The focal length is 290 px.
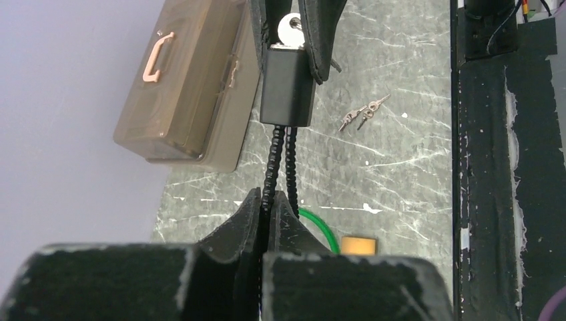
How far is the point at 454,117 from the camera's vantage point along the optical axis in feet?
1.53

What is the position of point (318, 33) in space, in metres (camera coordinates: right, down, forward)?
(0.015, -0.052, 0.115)

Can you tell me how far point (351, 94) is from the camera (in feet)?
1.92

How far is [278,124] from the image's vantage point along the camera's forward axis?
0.12 metres

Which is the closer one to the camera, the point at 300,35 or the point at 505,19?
the point at 300,35

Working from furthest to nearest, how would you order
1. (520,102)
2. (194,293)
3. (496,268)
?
(520,102), (496,268), (194,293)

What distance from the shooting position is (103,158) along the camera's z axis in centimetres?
68.2

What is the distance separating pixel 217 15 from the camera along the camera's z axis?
0.63 m

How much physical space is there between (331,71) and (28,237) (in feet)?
2.31

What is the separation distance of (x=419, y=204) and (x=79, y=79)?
741 millimetres

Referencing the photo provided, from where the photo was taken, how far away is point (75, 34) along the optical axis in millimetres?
634

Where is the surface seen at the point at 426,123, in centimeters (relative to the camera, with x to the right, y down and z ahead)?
(24.4, -6.6, 48.5)

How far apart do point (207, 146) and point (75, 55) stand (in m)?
0.37

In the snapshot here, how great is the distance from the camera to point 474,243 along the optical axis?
394 mm

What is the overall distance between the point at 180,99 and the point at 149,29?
1.191 feet

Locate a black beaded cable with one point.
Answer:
(270, 164)

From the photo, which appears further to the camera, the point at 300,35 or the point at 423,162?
the point at 423,162

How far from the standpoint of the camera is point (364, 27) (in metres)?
0.62
